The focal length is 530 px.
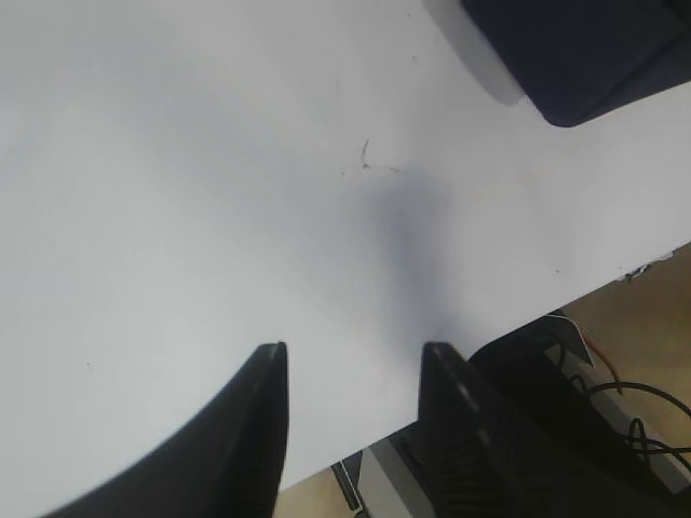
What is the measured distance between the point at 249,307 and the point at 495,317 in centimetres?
17.8

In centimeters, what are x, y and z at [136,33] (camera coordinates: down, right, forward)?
(-14.1, -14.2, 36.4)

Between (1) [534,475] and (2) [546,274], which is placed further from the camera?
(2) [546,274]

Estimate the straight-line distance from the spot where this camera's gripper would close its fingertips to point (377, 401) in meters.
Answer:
0.275

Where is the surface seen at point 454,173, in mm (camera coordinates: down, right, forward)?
(-50, 79, 387)

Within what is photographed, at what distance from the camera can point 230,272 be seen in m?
0.371

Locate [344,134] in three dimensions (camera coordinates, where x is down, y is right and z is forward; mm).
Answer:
(-77, 0, 379)

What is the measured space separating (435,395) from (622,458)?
74.3 cm

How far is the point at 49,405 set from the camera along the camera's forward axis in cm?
35.8

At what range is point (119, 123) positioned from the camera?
0.363 m

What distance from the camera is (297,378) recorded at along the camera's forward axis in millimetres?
376

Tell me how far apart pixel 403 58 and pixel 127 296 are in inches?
10.03

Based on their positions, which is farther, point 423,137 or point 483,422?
point 423,137

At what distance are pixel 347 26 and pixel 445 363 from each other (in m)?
0.327

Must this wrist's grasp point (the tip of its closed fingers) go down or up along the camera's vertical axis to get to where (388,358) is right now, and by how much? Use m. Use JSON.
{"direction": "down", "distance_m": 0.053}

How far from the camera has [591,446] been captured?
0.730 metres

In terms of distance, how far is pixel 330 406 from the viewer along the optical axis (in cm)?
37.8

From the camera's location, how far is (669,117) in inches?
15.81

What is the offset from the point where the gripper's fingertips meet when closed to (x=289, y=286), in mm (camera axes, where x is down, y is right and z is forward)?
(0, -41, 255)

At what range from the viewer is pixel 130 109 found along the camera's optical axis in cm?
36.4

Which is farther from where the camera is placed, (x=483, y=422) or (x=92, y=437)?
(x=92, y=437)

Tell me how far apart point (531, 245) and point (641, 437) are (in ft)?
1.798

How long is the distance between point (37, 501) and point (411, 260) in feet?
0.989

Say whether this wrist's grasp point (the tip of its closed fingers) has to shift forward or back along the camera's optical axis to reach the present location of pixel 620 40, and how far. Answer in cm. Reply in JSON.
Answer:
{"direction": "forward", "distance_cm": 17.1}

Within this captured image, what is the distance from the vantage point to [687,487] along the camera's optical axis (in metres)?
0.676
